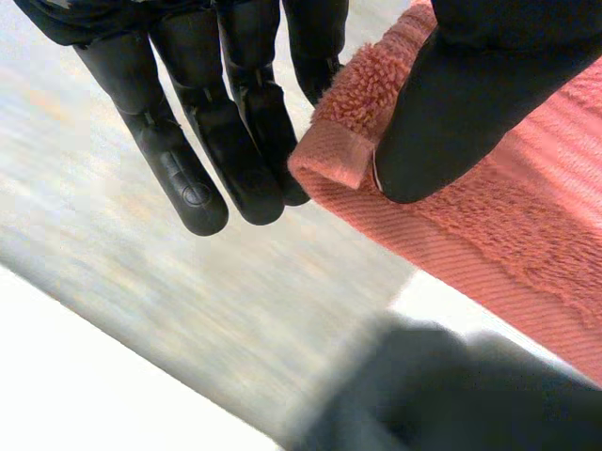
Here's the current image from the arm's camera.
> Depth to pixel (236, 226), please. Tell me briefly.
From the lens, pixel (236, 226) is about 0.548 meters away.
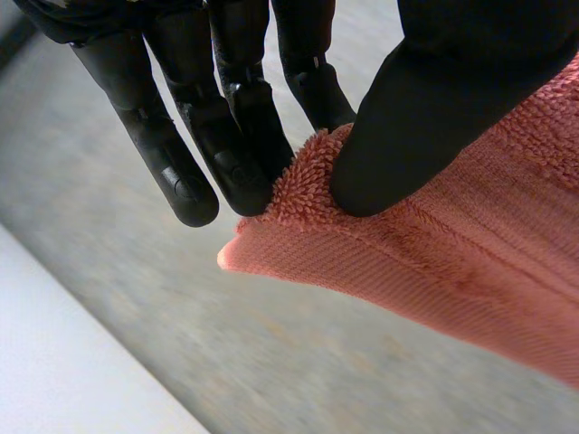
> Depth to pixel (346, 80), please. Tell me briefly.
From the lens, pixel (346, 80) is about 0.818 meters away.
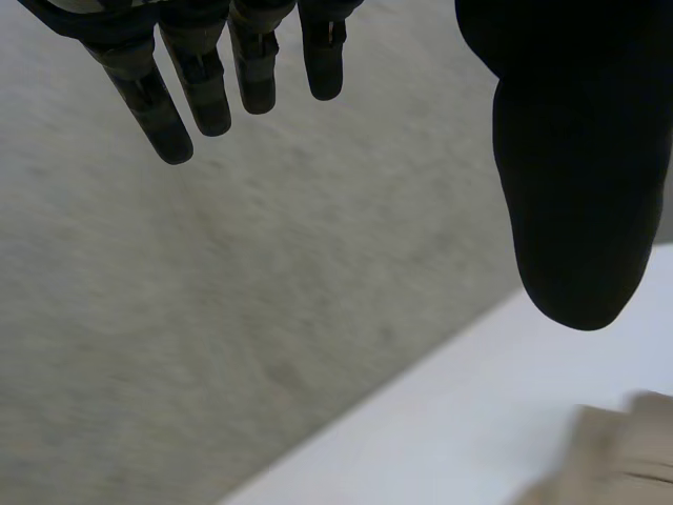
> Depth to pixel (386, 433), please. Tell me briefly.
From the lens, pixel (386, 433) is about 0.518 meters away.
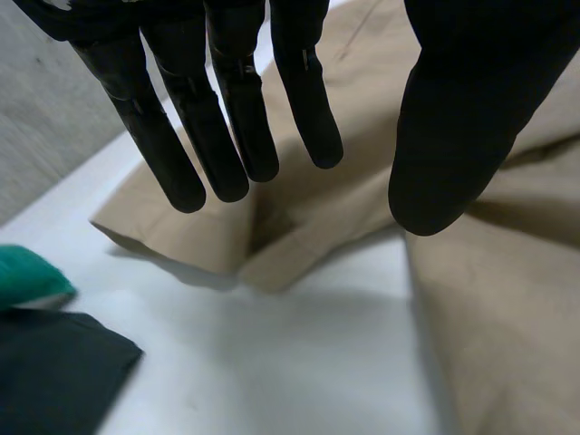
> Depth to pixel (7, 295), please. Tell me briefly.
From the lens, pixel (7, 295) is about 0.216 meters away.
